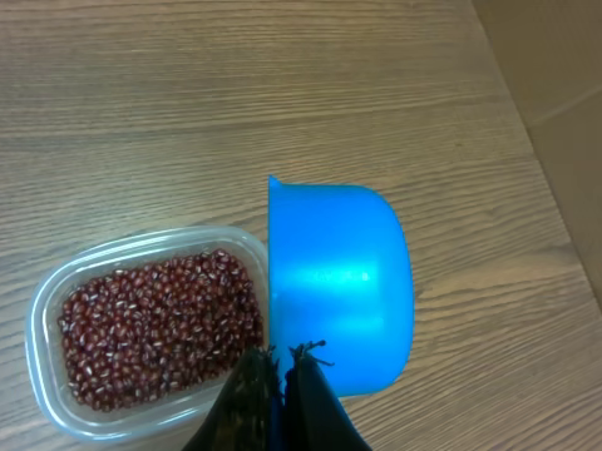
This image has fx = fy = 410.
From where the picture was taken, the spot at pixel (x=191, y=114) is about 372mm away.
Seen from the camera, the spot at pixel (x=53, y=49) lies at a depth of 340mm.
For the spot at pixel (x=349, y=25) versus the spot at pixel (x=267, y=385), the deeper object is the spot at pixel (x=349, y=25).
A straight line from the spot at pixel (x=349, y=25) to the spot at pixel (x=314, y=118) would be 139mm long.
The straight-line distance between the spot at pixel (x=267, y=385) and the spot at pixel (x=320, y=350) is 47mm.
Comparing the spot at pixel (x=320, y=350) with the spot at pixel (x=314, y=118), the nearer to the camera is the spot at pixel (x=320, y=350).
